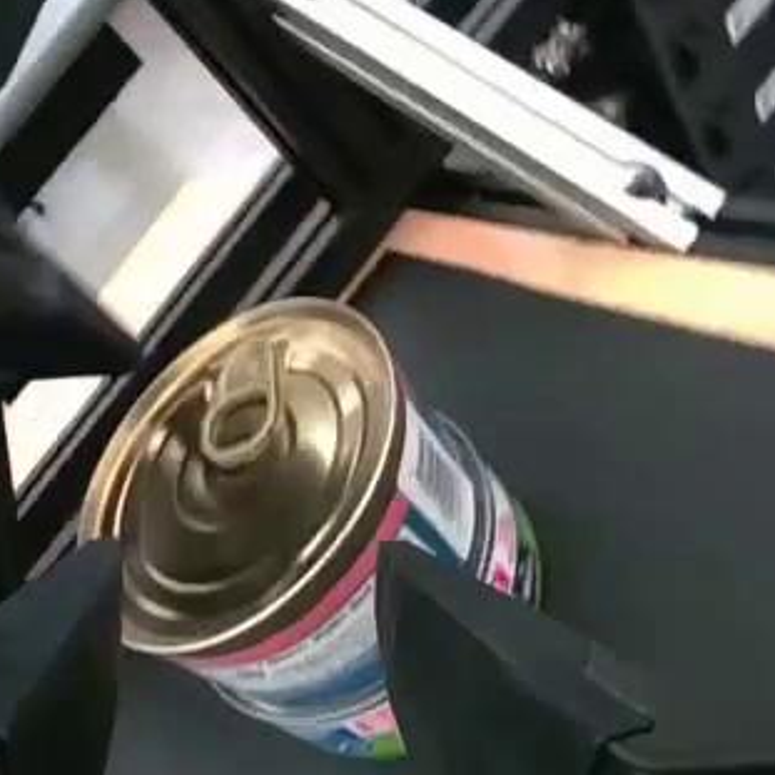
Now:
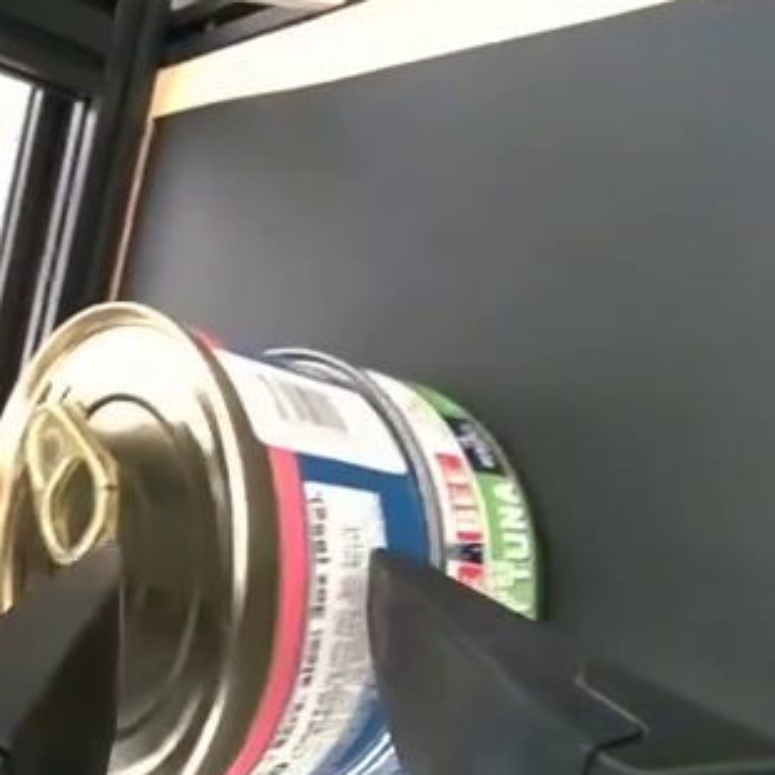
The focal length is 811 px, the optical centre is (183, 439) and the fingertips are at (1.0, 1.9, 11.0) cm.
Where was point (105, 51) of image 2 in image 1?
[373, 173]
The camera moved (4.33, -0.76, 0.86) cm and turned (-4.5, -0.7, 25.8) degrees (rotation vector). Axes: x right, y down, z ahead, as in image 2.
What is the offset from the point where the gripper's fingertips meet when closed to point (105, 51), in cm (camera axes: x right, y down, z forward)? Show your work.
In image 1: (373, 173)
Lens distortion: small
Without the rotation = (373, 173) rotated by (4.5, 0.7, -25.8) degrees = (236, 41)
Disparity in x = 236 − 105 = 131 px
Pixels from centre = 236 − 183 = 53 px
Depth = (focal length × move right − pixels from centre × move ahead) ÷ disparity = (811 × 4.33 − 53 × 0.86) ÷ 131 = (3511.63 − 45.58) ÷ 131 = 3466.05 ÷ 131 = 26.5 cm
Right of the camera = (x − centre x) × depth ÷ focal length = (105 − 183) × 26.5 ÷ 811 = -2.5 cm
Down from the camera = (y − centre y) × depth ÷ focal length = (51 − 439) × 26.5 ÷ 811 = -12.7 cm
From the fingertips = (right, down, depth) − fingertips = (-2.5, -12.7, 26.5) − (1.0, 1.9, 11.0) = (-3.5, -14.6, 15.5) cm
Between the fingers? no
